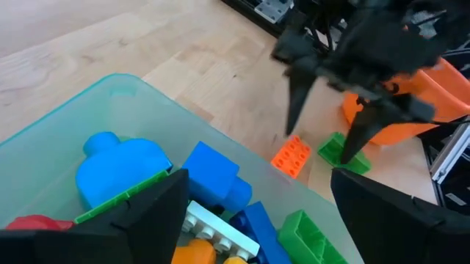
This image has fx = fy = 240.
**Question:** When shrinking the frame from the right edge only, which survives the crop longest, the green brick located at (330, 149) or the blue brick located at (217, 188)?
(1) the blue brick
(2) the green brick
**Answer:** (1) the blue brick

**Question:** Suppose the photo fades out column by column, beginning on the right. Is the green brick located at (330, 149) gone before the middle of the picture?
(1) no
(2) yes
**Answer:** (2) yes

